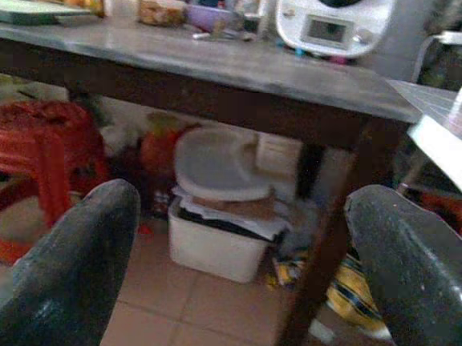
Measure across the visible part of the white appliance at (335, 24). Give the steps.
Real span ≈ 26.5 cm
Edges: (277, 24), (388, 24)
Apparent span = 388 - 277 = 111 px
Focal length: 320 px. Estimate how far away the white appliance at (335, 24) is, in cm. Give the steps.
Distance = focal length × real span / apparent span = 320 × 26.5 / 111 = 76.4 cm
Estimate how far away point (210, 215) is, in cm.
90.3
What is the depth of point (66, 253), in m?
0.064
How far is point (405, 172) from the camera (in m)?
0.885
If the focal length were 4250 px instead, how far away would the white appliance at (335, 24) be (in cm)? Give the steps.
Distance = focal length × real span / apparent span = 4250 × 26.5 / 111 = 1014.6 cm
